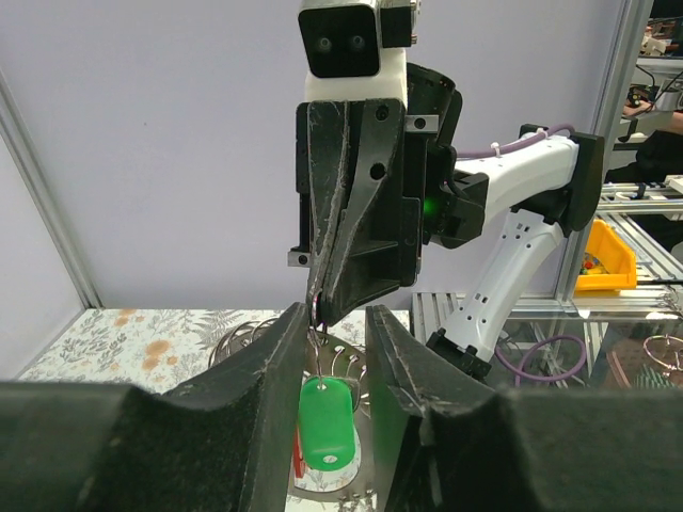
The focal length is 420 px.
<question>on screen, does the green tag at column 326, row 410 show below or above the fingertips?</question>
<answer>The green tag at column 326, row 410 appears below the fingertips in the picture.</answer>
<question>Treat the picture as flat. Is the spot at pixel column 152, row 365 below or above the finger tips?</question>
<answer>In the picture, the spot at pixel column 152, row 365 is below the finger tips.</answer>
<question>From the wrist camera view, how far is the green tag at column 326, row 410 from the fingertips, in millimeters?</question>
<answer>35 millimeters away.</answer>
